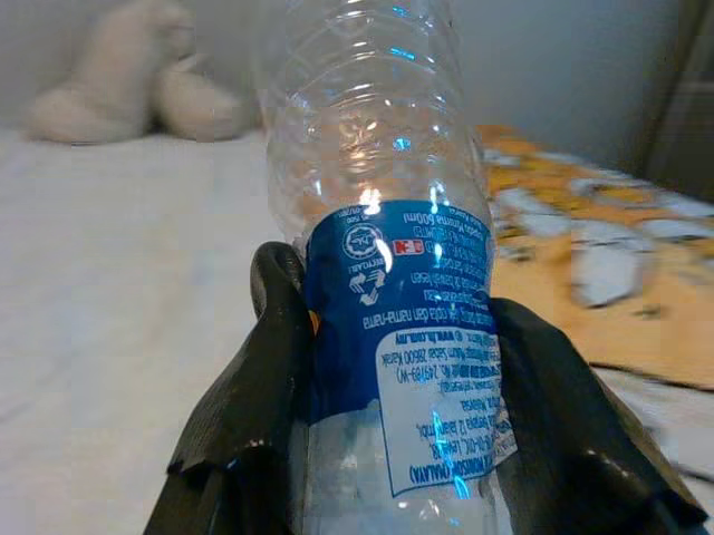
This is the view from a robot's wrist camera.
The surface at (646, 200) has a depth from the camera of 34.8 in.
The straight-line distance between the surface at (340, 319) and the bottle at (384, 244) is 0.6 in.
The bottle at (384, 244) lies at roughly 3.2 in from the camera.
